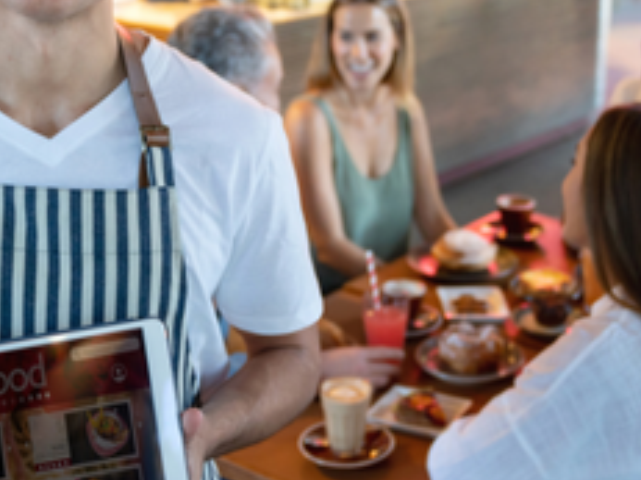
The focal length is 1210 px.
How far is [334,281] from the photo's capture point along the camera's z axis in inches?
136

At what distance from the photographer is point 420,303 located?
2.77 metres

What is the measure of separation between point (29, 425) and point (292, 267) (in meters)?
0.39

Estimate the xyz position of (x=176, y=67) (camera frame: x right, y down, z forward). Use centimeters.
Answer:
(-18, -21, 149)

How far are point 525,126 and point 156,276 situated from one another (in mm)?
5252

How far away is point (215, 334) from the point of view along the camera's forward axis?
1.58 m

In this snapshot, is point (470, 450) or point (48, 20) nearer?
point (48, 20)

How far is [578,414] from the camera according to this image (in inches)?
70.7

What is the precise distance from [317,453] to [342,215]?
136 cm

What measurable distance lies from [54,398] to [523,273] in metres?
1.81

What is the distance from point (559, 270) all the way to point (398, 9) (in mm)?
933

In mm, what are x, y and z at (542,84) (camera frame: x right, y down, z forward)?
(1224, -855, 6551)

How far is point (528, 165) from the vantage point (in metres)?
6.30

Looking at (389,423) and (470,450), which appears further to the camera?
(389,423)

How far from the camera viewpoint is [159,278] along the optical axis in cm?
144

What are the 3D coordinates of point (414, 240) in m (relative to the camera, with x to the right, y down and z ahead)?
(0.40, 0.00, 5.06)

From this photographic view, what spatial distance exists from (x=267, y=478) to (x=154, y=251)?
2.59ft

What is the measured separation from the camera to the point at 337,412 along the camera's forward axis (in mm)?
2122

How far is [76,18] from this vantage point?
1398 millimetres

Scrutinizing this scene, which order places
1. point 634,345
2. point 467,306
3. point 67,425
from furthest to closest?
point 467,306
point 634,345
point 67,425

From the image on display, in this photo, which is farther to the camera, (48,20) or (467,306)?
(467,306)

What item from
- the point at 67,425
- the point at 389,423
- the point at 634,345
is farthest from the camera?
the point at 389,423

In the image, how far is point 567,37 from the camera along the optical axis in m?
6.66
